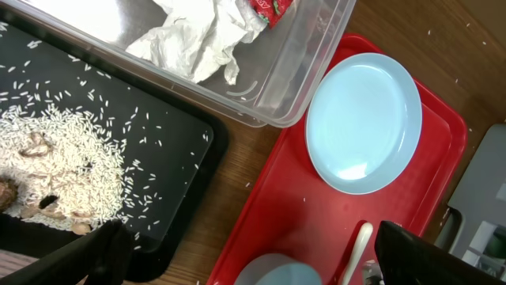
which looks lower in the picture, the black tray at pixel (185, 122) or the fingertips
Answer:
The fingertips.
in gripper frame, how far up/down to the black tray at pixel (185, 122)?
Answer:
Down by 3.2 cm.
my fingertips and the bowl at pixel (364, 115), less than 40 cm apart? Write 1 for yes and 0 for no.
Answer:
1
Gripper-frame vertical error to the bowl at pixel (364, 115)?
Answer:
Down by 4.8 cm.
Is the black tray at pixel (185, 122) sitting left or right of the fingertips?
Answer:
Left.
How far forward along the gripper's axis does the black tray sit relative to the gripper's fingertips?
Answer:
About 19.4 cm.
